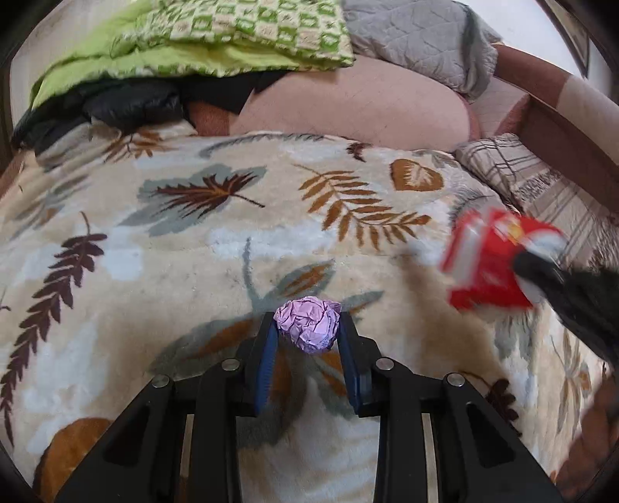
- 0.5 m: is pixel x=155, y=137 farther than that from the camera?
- Nope
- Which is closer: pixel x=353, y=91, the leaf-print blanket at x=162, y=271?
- The leaf-print blanket at x=162, y=271
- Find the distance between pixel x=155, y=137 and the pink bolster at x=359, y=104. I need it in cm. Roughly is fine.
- Around 39 cm
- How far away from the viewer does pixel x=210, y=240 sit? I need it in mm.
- Around 181 mm
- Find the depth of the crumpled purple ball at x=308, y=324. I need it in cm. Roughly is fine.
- Around 11 cm
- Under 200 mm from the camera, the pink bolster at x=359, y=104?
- Nope
